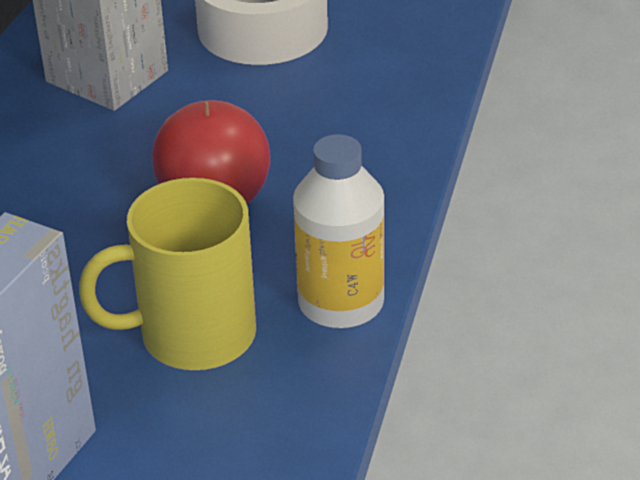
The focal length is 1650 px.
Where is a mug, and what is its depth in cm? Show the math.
Pixel: (184, 288)
Opposite edges: (159, 185), (171, 365)
Span in pixels = √((171 - 159)² + (365 - 185)²) = 180 px
Real span ≈ 11.8 cm
Distance from the camera = focal length × real span / span in pixels = 1650 × 11.8 / 180 = 108.2 cm
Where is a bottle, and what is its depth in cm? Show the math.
Pixel: (339, 237)
Opposite edges: (295, 231), (383, 231)
Span in pixels = 383 - 295 = 88 px
Real span ≈ 5.7 cm
Distance from the camera = focal length × real span / span in pixels = 1650 × 5.7 / 88 = 106.9 cm
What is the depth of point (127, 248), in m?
1.036
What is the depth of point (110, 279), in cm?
114.2
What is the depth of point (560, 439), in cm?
214.2
